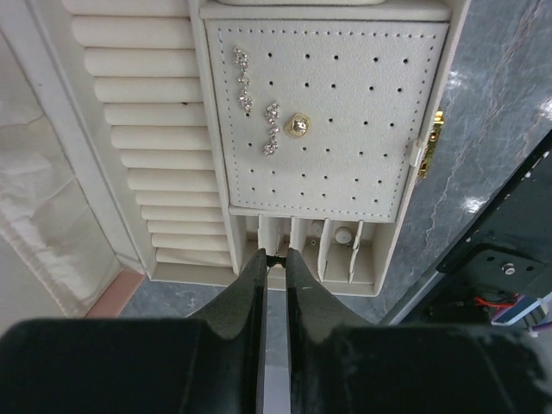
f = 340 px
> How far off is the surface at [244, 53] from whoever took this picture?
roughly 144 millimetres
> Please tell me the depth of the surface at [285, 377] as seen from the camera.
roughly 58 millimetres
> How far off is the pale gold stud seen at [297, 125] from the small white bead seen at [344, 235]?
roughly 97 millimetres
> How far apart are the surface at [514, 180] and the surface at [396, 210] in real space, point to point?
roughly 141 millimetres
> Which of the small white bead seen at [344, 235] or the pale gold stud seen at [297, 125] is the shorter distance from the camera?
the pale gold stud
> Give the 3D distance separating the surface at [244, 53] and the surface at [352, 136].
roughly 62 millimetres
